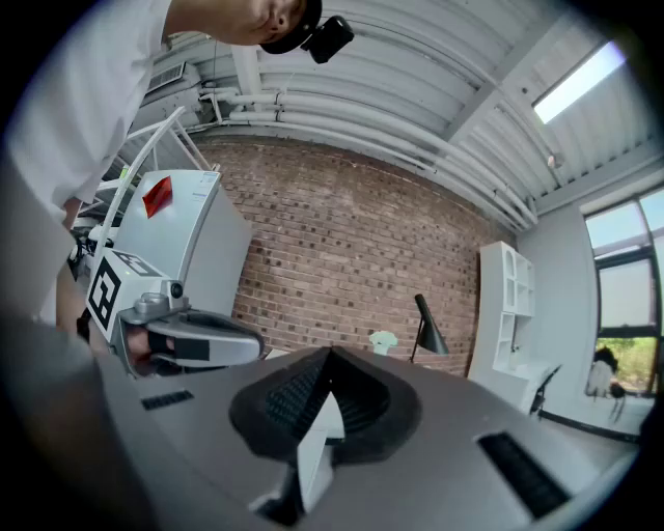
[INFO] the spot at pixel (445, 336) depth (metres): 1.134
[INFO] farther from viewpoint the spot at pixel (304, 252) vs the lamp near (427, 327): spot at pixel (304, 252)
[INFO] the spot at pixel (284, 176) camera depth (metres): 1.181
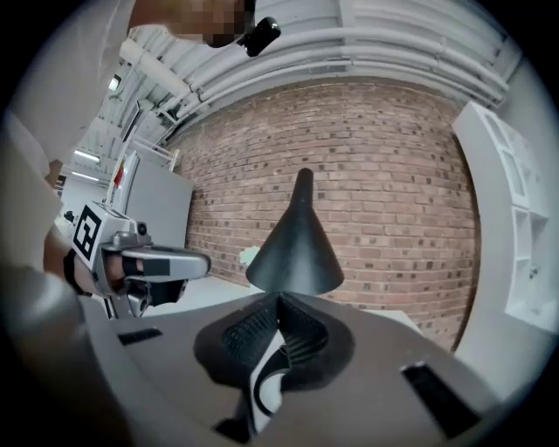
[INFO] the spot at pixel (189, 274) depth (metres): 0.135
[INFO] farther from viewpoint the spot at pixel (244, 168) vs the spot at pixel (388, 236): spot at pixel (244, 168)
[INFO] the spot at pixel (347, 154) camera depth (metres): 0.683
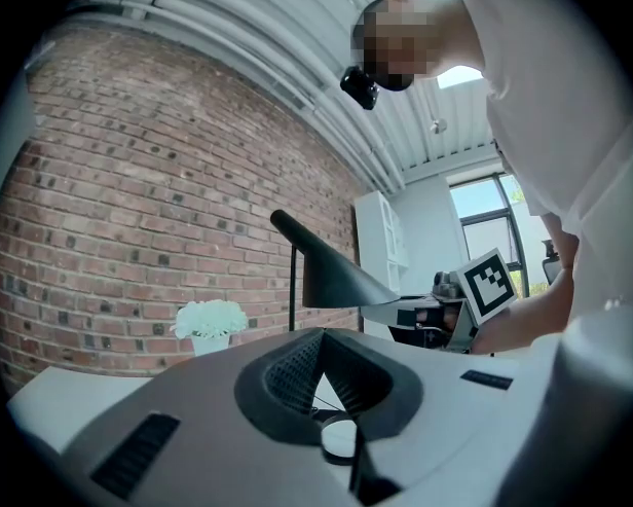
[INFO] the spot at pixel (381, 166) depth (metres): 1.898
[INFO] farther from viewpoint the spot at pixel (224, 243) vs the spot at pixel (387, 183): spot at pixel (387, 183)
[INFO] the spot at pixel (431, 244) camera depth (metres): 1.893
